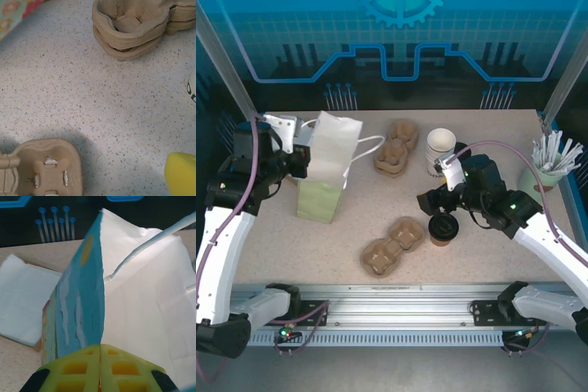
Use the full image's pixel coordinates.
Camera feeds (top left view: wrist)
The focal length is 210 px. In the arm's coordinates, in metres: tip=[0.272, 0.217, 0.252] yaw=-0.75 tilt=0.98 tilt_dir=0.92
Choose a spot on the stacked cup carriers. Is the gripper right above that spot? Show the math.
Stacked cup carriers: pixel (151, 6)
Going straight down, the gripper lands at: (98, 190)
Offset right in the image ≈ 0.104 m
Offset up in the image ≈ 0.251 m
Image right, in the arm's axes = (cos(yaw), sin(yaw)) = (cos(-0.75), sin(-0.75)) = (0.732, -0.682)
Image up, in the arm's axes = (-sin(yaw), cos(yaw)) = (0.682, 0.732)
Move = offset right × image right + offset up × image up = 0.104 × (0.732, -0.682) + 0.251 × (0.682, 0.732) = (0.247, 0.113) m
Goal = tip + move = (0.272, 0.217) + (0.247, 0.113) = (0.519, 0.330) m
Length of the move = √(0.247² + 0.113²) = 0.272 m
Lined up (within 0.02 m)? 0.272 ≥ 0.02, so no
